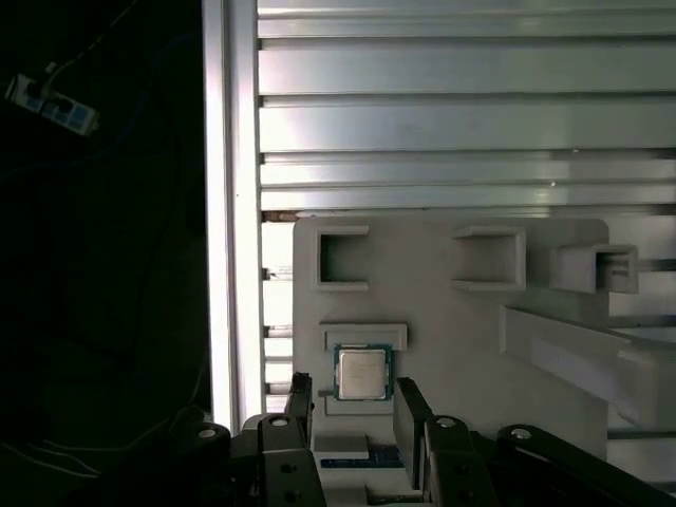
What's the camera depth reading for the cpu located at [361, 372]? I need it in millimetres. A rough figure will do. Tell me briefly.
Somewhere near 271 mm.

How far apart are the cpu located at [361, 372] and the pale grey holder plate located at [454, 338] in real space, point to point? I need it in millimetres. A rough figure will do. Tell me briefly.
About 68 mm apart.

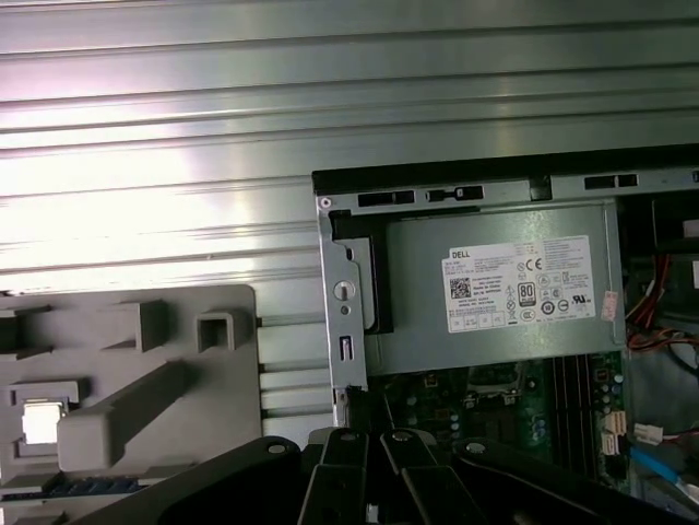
What's the camera depth reading for the cpu located at [40, 422]? I need it in millimetres. A rough figure will do. Tell me briefly.
Somewhere near 348 mm.

How far apart are the cpu located at [40, 422] and the grey fixture block located at [133, 387] in real space, point to point? I need it in millimetres. A rough figure will do. Tell me briefly.
About 135 mm apart.

